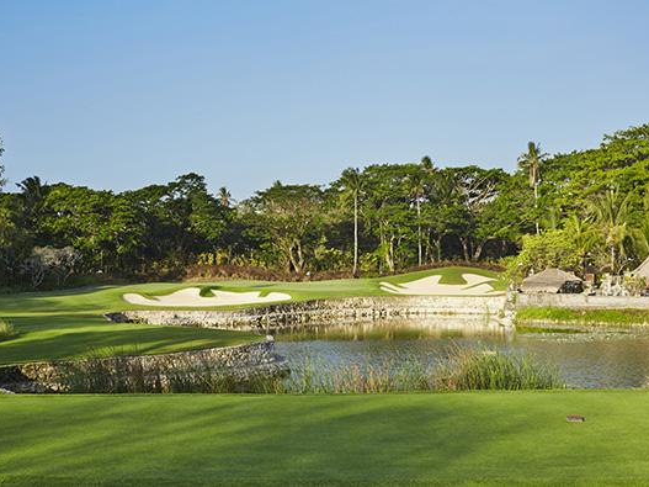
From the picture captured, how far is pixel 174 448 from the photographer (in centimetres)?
509

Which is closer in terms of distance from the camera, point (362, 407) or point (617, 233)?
point (362, 407)

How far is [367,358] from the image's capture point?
58.7ft

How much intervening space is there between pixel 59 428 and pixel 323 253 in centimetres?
5196

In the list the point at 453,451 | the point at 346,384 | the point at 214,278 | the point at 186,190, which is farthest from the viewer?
the point at 186,190

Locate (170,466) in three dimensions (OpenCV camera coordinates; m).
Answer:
(-1.22, 1.76, 4.55)

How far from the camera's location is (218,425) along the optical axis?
234 inches

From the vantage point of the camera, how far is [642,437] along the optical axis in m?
5.32

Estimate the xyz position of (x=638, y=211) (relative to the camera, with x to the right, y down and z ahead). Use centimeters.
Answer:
(2203, -224, 4082)

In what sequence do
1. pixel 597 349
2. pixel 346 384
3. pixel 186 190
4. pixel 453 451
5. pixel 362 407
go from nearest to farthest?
1. pixel 453 451
2. pixel 362 407
3. pixel 346 384
4. pixel 597 349
5. pixel 186 190

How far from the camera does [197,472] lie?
4395 mm

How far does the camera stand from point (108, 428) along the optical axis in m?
5.85

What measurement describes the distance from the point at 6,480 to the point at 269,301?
2713cm

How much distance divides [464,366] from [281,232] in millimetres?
46007

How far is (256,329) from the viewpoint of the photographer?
27.0 meters

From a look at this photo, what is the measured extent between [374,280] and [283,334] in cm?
1665

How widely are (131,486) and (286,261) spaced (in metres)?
53.3

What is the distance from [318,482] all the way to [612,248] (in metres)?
37.8

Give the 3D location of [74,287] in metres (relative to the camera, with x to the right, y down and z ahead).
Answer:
(-17.50, 3.11, 40.27)

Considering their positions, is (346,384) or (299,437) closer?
(299,437)

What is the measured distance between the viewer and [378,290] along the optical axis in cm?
3673

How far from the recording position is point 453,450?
4943mm

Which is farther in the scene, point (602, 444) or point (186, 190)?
point (186, 190)
